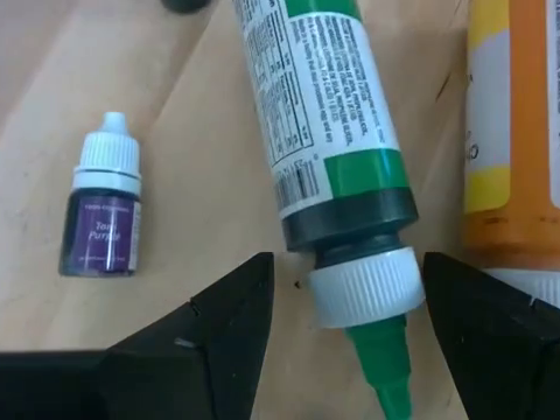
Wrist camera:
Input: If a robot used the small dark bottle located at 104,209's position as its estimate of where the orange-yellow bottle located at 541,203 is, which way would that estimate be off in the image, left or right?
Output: Left
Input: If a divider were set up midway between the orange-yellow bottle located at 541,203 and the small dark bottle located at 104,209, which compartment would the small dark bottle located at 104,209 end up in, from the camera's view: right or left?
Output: Left
